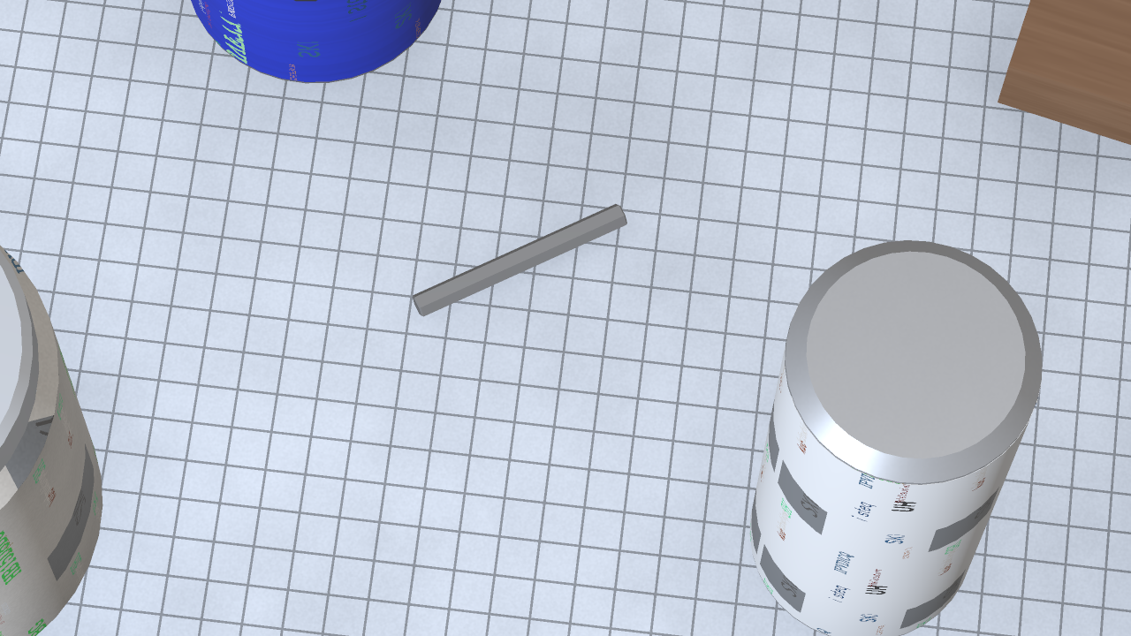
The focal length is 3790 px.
If I drew a straight line from the can at pixel <891, 436> to the spot at <794, 292>, how long would it be? Measure in m. Answer in JSON.
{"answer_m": 0.16}
If I drew a straight line from the spot at <943, 568> to the spot at <764, 421>, how long would it be? Measure in m. Answer in JSON.
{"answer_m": 0.08}
If I drew a straight line from the spot at <20, 621> to the spot at <776, 586>, how long would it be? Measure in m. Answer in JSON.
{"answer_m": 0.17}
